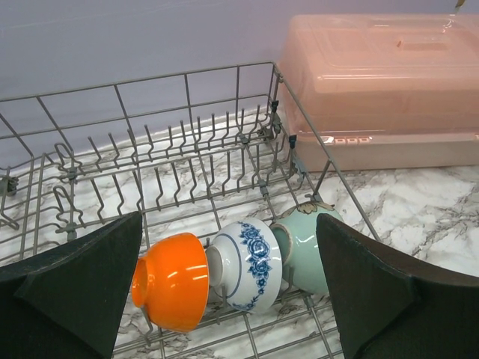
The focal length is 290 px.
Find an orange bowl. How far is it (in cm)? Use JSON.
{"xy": [173, 280], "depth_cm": 31.1}
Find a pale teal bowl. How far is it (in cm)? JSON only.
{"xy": [307, 250], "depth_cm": 34.0}
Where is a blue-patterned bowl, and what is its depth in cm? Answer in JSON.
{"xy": [251, 262], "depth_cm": 32.2}
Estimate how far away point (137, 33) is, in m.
0.438
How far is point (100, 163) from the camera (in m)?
0.542
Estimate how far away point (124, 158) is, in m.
0.547
